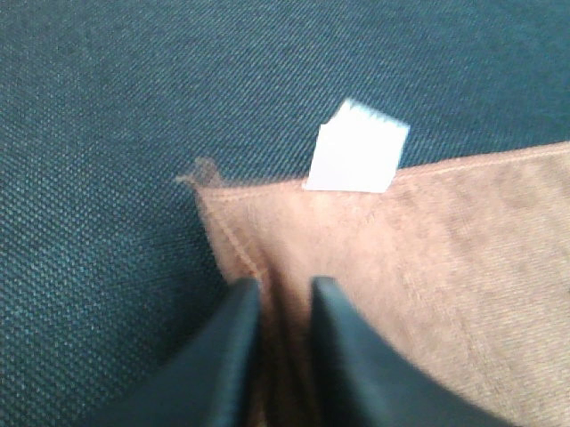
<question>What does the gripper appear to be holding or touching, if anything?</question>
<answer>It seems to be at the cloth, but contact is unclear.</answer>
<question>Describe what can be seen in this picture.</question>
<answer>A tan or pinkish-brown cloth with a small white tag on its edge lies on a dark woven surface, with blurry dark gripper tips at the bottom.</answer>
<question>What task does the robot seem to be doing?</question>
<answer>Probably handling or folding a cloth.</answer>
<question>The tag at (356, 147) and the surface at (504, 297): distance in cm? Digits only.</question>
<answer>7.5</answer>
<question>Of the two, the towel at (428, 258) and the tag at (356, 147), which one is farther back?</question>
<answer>tag</answer>
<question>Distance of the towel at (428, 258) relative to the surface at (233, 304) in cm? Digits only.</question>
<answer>8.1</answer>
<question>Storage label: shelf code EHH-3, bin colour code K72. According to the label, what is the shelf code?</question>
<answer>The shelf code is EHH-3.</answer>
